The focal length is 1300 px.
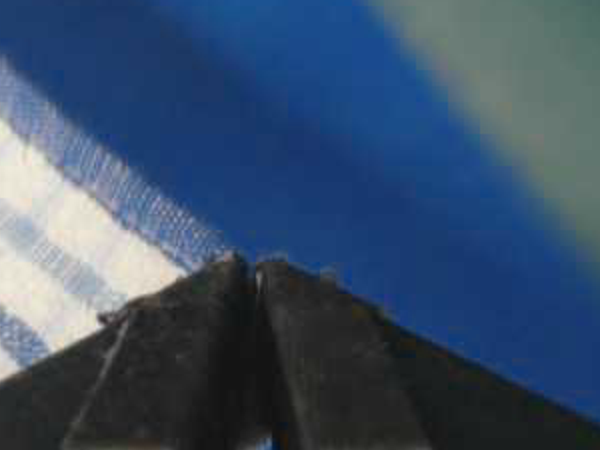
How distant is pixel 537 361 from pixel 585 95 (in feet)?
0.173

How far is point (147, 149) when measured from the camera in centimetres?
26.3

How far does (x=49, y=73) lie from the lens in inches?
10.46

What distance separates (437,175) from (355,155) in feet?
0.056

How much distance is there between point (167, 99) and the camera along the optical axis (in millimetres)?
266

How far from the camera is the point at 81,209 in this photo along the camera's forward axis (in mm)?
258

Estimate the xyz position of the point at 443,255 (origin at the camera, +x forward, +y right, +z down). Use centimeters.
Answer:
(26.3, 2.9, 0.6)

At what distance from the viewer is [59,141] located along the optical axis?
26.2 centimetres

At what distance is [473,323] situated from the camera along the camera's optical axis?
26.0 cm

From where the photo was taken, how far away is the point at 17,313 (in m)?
0.250

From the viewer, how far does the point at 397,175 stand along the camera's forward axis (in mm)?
266

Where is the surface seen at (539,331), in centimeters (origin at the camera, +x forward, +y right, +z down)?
(26.0, 4.7, 2.1)

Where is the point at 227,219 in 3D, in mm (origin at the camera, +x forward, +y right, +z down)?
(260, -15, -1)

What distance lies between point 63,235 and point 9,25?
0.047m

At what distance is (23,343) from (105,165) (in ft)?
0.130

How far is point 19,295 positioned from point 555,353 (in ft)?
0.348

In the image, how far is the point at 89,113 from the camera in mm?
264
